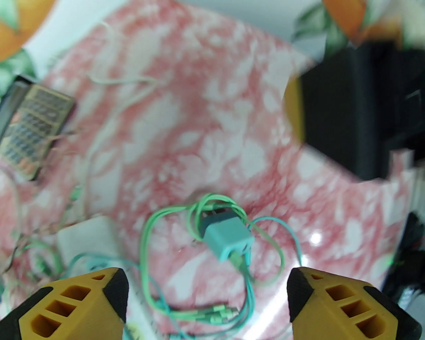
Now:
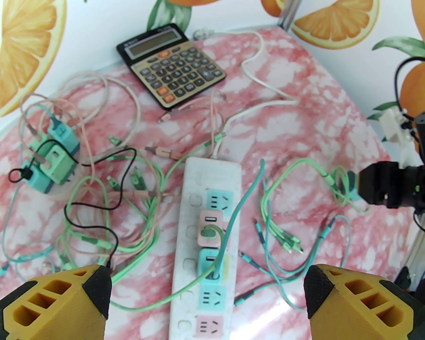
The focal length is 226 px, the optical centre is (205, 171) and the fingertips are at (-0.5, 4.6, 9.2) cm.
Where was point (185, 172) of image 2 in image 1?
[60, 250]
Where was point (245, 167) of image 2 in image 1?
[121, 207]
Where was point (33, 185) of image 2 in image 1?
out of view
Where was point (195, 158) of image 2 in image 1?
[62, 231]
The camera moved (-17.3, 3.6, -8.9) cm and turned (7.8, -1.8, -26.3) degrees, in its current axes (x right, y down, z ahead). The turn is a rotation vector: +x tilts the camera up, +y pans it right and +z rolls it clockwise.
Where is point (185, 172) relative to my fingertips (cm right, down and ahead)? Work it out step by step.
Match in image 1: (60, 250)
Lens distortion: too large to triangulate
Estimated depth ≈ 30.0 cm
Right of the camera = (x - centre x) * depth / focal length = (185 - 205) * 30.0 / 226 = -2.7 cm
Down from the camera = (y - centre y) * depth / focal length = (172 - 171) * 30.0 / 226 = 0.1 cm
From the fingertips = (right, down, depth) - fingertips = (-2.7, 0.1, 30.0) - (-0.5, 4.6, 9.2) = (-2.2, -4.5, 20.8) cm
Would closing now pinch that exact spot? no
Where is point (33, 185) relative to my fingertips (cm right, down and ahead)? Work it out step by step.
Match in image 1: out of view, so can't triangulate
Estimated depth ≈ 22.2 cm
Right of the camera ≈ -22.4 cm
Down from the camera ≈ 1.8 cm
From the fingertips = (right, down, depth) - fingertips = (-22.4, 1.8, 22.2) - (-0.5, 4.6, 9.2) = (-21.9, -2.8, 13.0) cm
Would closing now pinch that exact spot? no
